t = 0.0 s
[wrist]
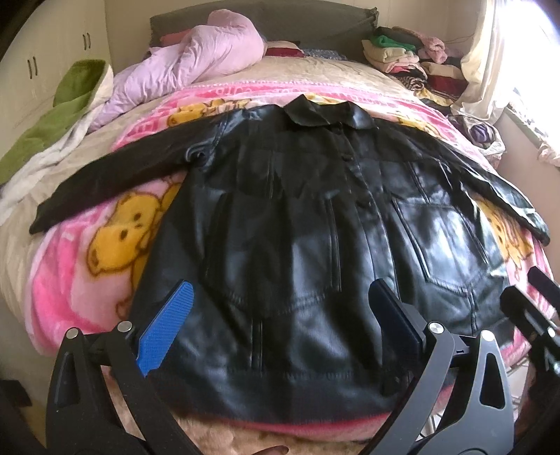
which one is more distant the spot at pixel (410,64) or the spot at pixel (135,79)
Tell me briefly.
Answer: Looks like the spot at pixel (410,64).
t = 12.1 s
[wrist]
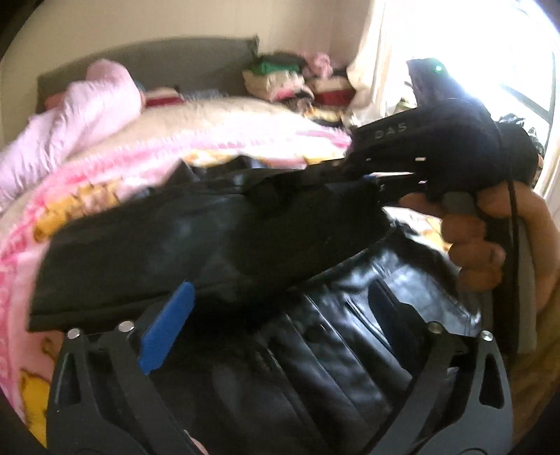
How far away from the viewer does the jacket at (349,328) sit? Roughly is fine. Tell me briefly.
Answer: It's 0.17 m away.
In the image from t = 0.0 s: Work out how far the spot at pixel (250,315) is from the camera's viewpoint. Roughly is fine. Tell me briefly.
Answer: I'd estimate 0.16 m.
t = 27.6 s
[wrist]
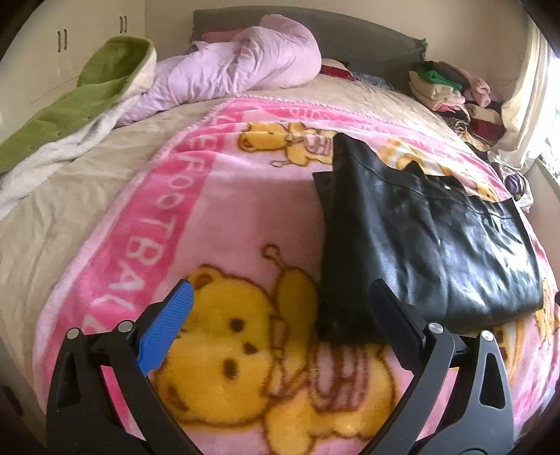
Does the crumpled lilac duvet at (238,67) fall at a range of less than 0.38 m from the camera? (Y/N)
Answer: N
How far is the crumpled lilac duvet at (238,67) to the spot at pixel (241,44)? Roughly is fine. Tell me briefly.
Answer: 0.21 m or so.
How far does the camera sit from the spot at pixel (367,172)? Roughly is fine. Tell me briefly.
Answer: Approximately 0.23 m.
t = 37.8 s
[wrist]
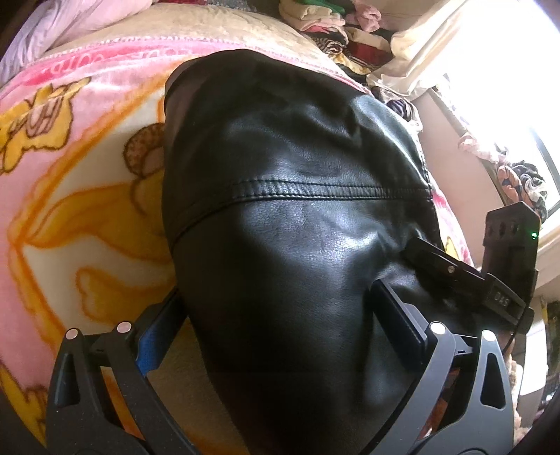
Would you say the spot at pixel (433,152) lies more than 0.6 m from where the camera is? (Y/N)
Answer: Y
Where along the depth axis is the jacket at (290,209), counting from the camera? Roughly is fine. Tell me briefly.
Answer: Around 0.09 m.
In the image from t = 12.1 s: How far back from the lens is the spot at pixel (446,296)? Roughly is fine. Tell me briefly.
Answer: Around 0.19 m.
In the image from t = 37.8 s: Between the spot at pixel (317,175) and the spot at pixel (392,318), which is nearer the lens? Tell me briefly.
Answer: The spot at pixel (392,318) is the nearer one.
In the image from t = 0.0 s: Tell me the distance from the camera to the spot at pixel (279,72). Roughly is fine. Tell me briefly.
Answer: Close to 0.84 m.
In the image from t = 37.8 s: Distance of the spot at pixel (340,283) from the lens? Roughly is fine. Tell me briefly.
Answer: It's about 0.10 m away.
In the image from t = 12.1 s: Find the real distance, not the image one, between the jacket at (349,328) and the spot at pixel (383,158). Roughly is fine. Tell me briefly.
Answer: About 0.14 m, straight-line.
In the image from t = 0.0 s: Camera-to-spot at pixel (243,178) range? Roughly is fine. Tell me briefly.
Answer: The camera is 0.28 m from the spot at pixel (243,178).
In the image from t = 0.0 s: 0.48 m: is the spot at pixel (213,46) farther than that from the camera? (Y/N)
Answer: Y
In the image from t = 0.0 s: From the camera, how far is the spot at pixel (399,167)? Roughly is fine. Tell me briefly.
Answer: I'd say 0.32 m.
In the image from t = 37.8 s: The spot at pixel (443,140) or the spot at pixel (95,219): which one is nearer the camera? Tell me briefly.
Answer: That would be the spot at pixel (95,219).
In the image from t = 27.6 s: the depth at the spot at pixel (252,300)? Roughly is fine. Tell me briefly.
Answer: That's 0.18 m.
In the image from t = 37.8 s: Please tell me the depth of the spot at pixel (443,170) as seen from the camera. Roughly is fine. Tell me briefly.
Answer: Its depth is about 1.26 m.
